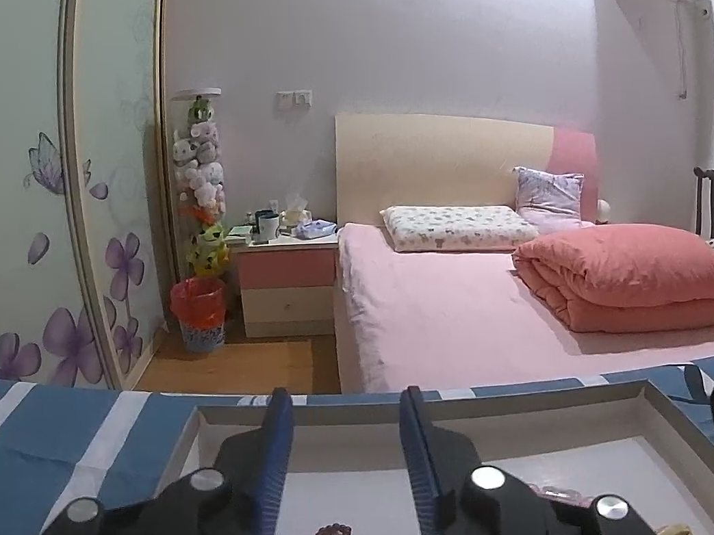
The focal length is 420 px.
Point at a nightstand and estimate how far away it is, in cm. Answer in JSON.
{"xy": [285, 276], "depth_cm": 184.4}
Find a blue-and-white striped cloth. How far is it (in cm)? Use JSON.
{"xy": [4, 461], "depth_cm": 21.4}
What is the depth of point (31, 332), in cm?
94.9
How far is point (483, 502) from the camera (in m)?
0.068
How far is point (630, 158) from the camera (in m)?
2.059
